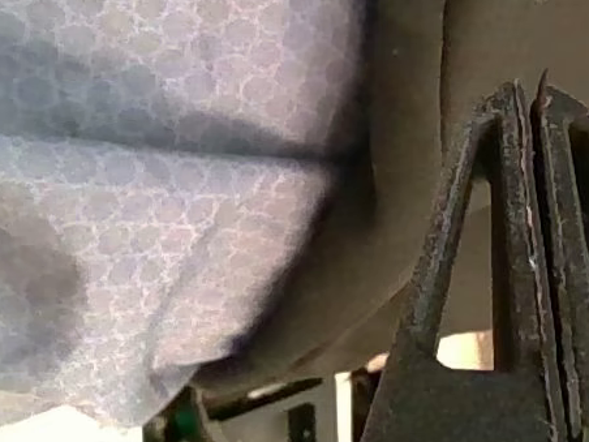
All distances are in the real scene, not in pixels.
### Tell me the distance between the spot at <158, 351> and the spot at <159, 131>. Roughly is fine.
The distance is about 3 inches.

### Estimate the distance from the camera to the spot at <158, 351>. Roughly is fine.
Around 10 inches.

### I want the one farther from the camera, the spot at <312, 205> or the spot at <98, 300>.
The spot at <312, 205> is more distant.

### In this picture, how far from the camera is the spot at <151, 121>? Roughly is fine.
Roughly 7 inches.

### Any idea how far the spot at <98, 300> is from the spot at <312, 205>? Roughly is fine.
It's about 2 inches.

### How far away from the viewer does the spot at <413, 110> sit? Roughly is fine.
The spot at <413, 110> sits about 7 inches away.

